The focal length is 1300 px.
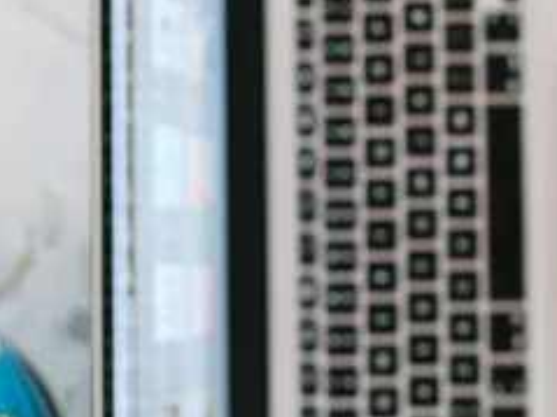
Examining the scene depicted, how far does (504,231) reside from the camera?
837 mm

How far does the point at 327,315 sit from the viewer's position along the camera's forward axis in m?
0.85

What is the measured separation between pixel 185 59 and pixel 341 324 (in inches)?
7.9

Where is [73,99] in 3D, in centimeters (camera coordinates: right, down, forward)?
(-14, -8, 94)

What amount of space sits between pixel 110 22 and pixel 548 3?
29 cm

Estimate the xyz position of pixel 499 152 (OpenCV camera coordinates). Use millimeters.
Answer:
(143, -36, 834)

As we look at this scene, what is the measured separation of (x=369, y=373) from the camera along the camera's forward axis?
853 mm

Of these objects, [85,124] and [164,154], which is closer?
[164,154]

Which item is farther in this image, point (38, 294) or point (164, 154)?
point (38, 294)

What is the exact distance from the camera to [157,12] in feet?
2.50

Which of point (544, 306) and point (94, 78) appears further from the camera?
point (544, 306)

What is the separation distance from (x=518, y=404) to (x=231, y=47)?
299 mm

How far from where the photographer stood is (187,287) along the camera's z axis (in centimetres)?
81

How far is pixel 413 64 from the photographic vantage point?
834 mm

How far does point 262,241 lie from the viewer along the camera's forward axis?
86cm

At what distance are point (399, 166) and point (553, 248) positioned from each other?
113mm

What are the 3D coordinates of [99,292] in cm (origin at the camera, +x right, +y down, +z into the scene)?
(-9, 4, 70)

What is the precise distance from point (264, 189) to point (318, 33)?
0.36 ft

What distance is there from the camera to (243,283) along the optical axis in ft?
2.85

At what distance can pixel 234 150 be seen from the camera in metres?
0.87

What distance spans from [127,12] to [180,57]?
0.08m
